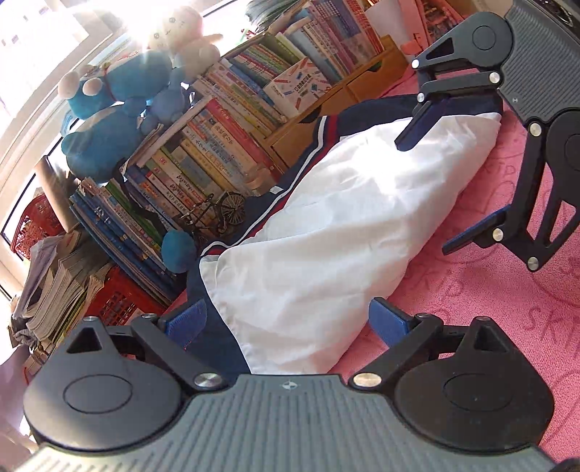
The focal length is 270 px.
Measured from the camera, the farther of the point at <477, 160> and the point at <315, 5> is the point at <315, 5>.
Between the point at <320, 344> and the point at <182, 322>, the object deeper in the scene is the point at <320, 344>.
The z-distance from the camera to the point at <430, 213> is 181 mm.
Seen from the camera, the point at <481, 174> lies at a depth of 208 mm.
